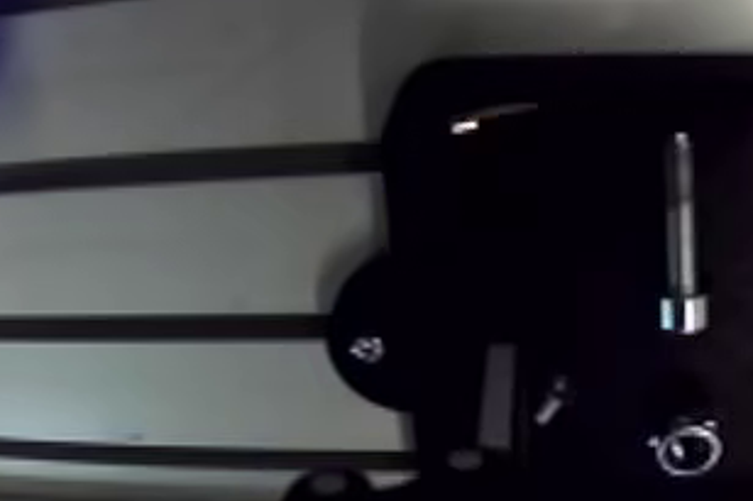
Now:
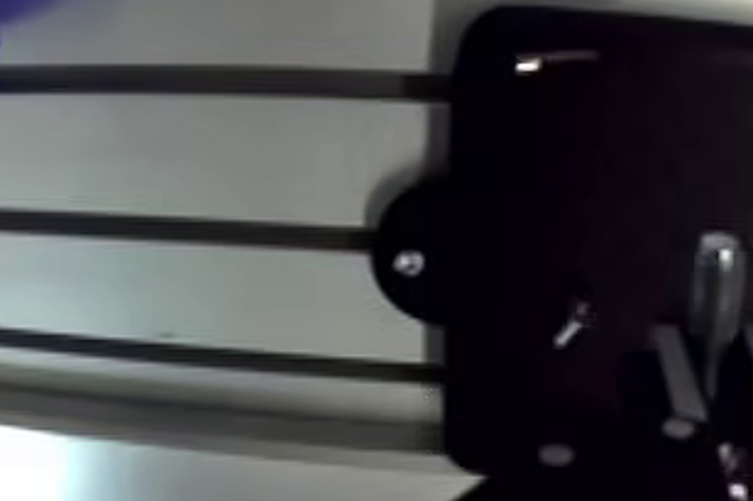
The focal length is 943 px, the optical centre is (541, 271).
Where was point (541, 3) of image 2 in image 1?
[477, 53]
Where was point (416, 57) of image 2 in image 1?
[350, 125]
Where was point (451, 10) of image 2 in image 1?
[380, 71]
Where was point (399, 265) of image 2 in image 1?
[358, 351]
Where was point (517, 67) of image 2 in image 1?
[452, 128]
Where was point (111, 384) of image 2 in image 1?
[90, 488]
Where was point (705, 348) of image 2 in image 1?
moved
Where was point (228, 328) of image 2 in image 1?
[197, 426]
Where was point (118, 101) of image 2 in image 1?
[53, 198]
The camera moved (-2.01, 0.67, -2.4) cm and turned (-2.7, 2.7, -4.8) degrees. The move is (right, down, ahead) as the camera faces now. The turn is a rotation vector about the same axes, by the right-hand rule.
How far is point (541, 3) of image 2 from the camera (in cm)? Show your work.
Same point in image 1: (477, 53)
Lens distortion: too large to triangulate
Depth by eye ≈ 23.5 cm
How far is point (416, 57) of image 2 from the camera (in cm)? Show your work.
Same point in image 1: (350, 125)
Lens distortion: small
Corrected for the turn = (350, 125) rotated by (2.7, -2.7, 4.8) degrees = (316, 60)
Shift in x = 316 − 416 = -100 px
Pixels from centre = 316 − 541 = -225 px
Depth = (focal length × move right − pixels from centre × move ahead) ÷ shift = (943 × (-2.01) − (-225) × (-2.4)) ÷ (-100) = (-1895.43 − 540) ÷ (-100) = -2435.43 ÷ (-100) = 24.4 cm
